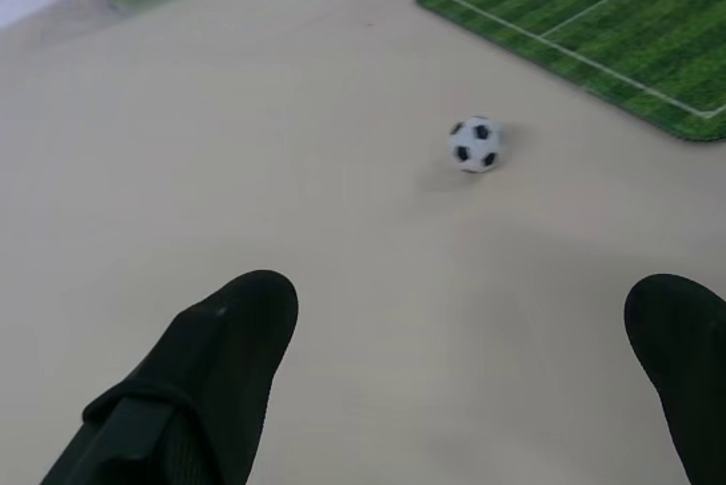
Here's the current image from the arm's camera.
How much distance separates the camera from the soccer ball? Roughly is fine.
223 mm

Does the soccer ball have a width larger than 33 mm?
no

